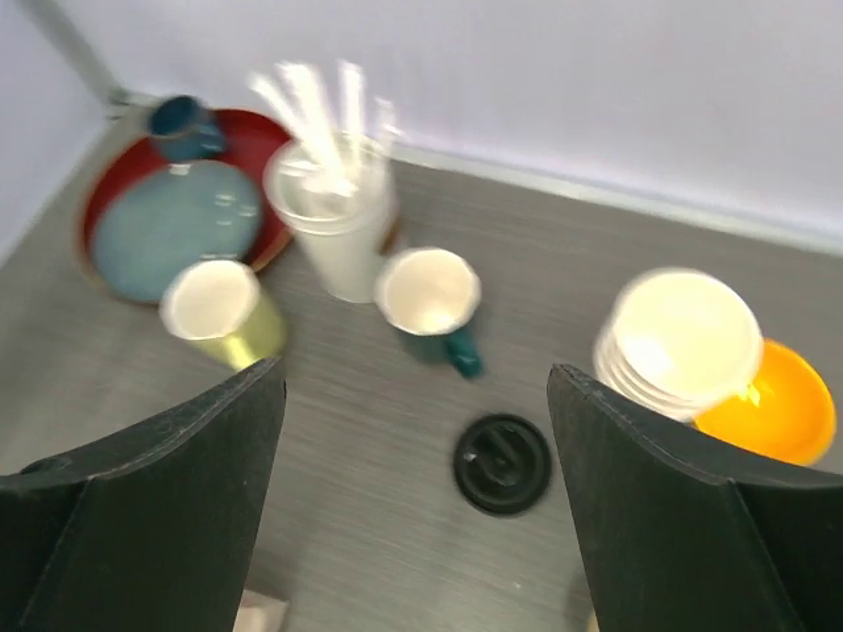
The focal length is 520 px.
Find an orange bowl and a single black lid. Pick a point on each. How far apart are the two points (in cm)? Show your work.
Orange bowl: pixel (779, 412), depth ~ 44.1 cm
Single black lid: pixel (502, 462), depth ~ 44.1 cm
Difference across the image ~ 24.3 cm
Depth difference = 44.1 - 44.1 = 0.0 cm
Total distance = sqrt(difference across the image**2 + depth difference**2) = sqrt(24.3**2 + 0.0**2) = 24.3 cm
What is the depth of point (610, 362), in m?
0.37
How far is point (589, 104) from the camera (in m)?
0.54
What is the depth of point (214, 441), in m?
0.10
